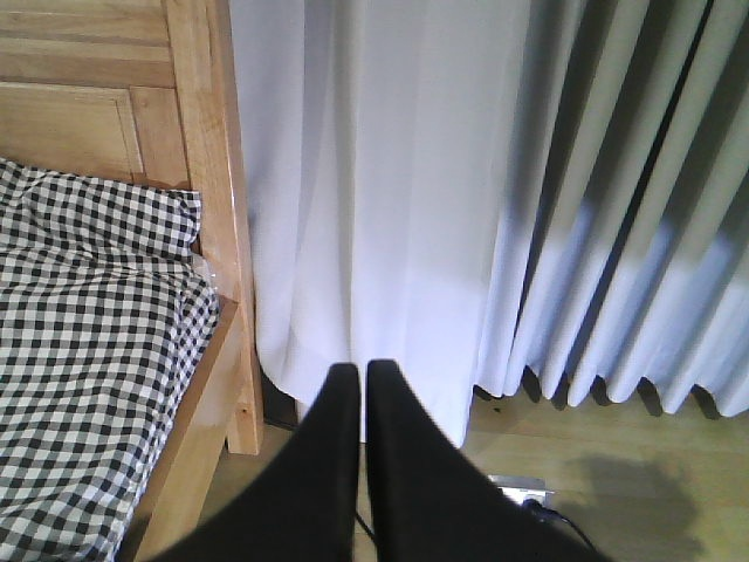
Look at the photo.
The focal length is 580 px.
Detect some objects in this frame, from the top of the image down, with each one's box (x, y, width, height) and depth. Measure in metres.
1. white curtain: [231, 0, 518, 444]; 0.915 m
2. wooden bed frame: [0, 0, 262, 560]; 0.780 m
3. black white checkered bedding: [0, 158, 218, 403]; 0.696 m

